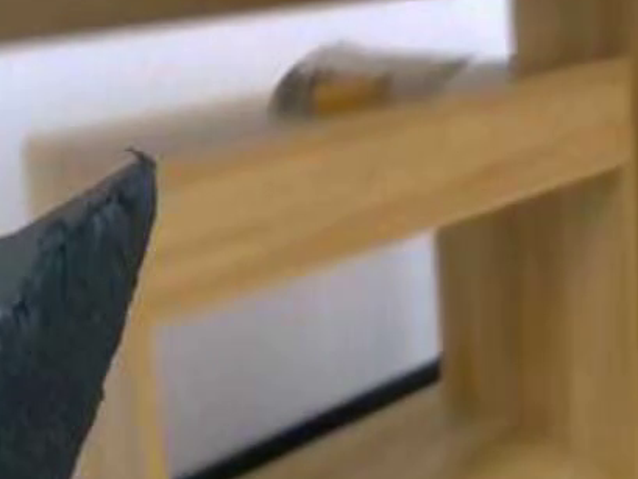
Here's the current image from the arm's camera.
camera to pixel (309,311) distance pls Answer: ~120.7cm
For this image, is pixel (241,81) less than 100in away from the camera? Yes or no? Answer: Yes
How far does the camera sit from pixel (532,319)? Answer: ~97.8cm
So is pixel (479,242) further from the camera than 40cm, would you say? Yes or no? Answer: Yes
